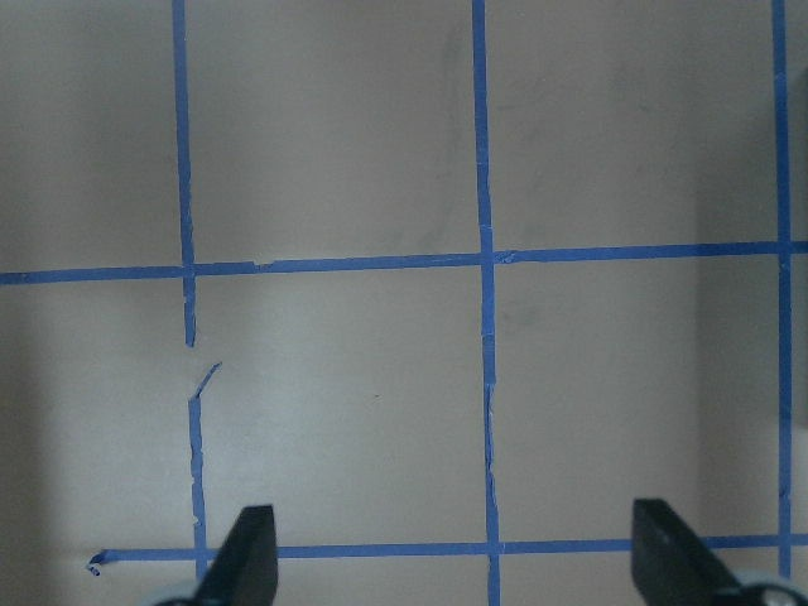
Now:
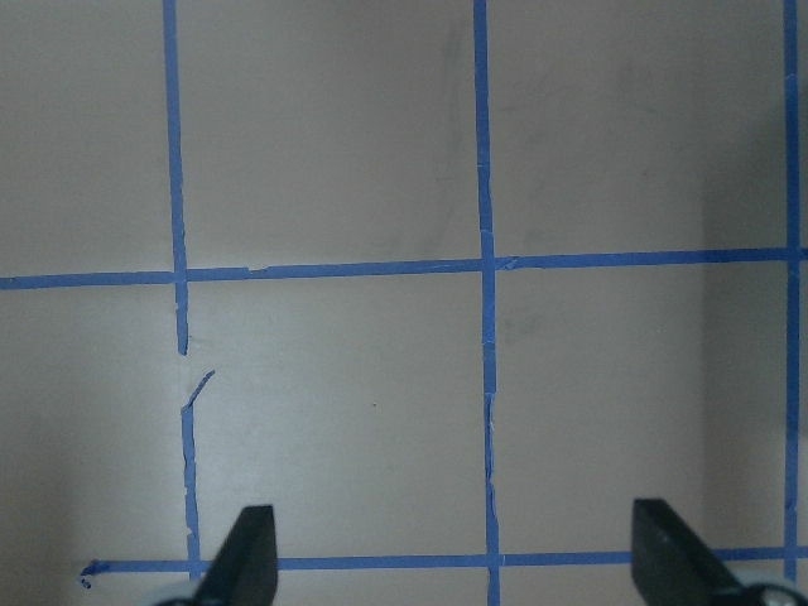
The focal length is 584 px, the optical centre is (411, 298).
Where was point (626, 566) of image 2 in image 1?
[626, 555]
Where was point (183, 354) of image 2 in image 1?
[191, 346]
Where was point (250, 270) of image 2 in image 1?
[256, 265]
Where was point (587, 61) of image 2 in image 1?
[582, 61]
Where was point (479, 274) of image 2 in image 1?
[478, 268]
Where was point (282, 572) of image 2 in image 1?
[286, 560]
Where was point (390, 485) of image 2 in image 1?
[392, 474]
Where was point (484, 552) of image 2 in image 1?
[484, 540]
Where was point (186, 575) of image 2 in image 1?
[192, 564]
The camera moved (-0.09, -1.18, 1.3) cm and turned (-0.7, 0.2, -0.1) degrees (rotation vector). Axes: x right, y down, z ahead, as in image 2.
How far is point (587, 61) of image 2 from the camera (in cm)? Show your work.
Match in image 1: (582, 61)
Lens distortion: small
Without the rotation = (582, 61) rotated by (0.7, -0.2, 0.1) degrees = (581, 53)
Disparity in y = 53 − 61 = -8 px, too small to triangulate
Depth by eye ≈ 45.3 cm
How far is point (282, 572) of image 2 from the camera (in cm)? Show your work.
Match in image 1: (286, 560)
Lens distortion: small
Without the rotation = (286, 560) rotated by (0.7, -0.2, 0.1) degrees = (284, 551)
Disparity in y = 551 − 572 = -21 px
Pixels from centre = 551 − 298 = 253 px
Depth = (focal length × move down − pixels from centre × move ahead) / disparity = (584 × (-1.18) − 253 × 1.3) / (-21) = (-689.12 − 328.9) / (-21) = -1018.02 / (-21) = 48.5 cm
